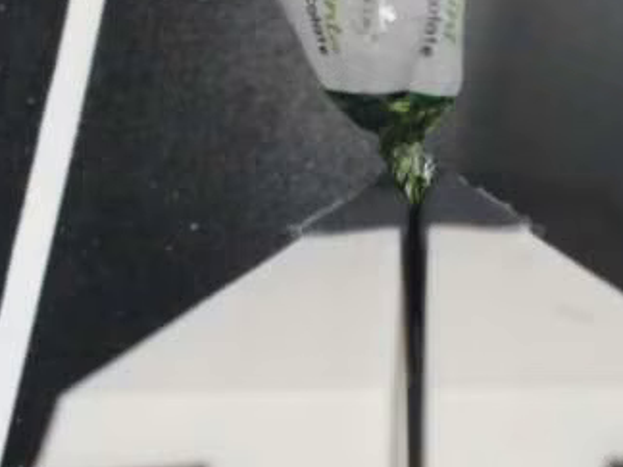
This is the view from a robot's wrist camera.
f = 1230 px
### Of point (125, 16) and point (618, 22), which has the smaller depth?
point (125, 16)

### Estimate the real-world distance between point (618, 22) and point (49, 20). Use cm.
18.7

### Find the distance between point (514, 170) and the camera. Use cm.
38.7

### What's the distance to point (529, 187) from the camera position? Use cm.
38.8

### At what distance from the camera does point (49, 20) appear? Use cm.
34.3

### What depth does the camera see point (558, 112) at? Use cm.
39.5

### how far point (514, 170) from point (558, 150)
Use cm.
1.8

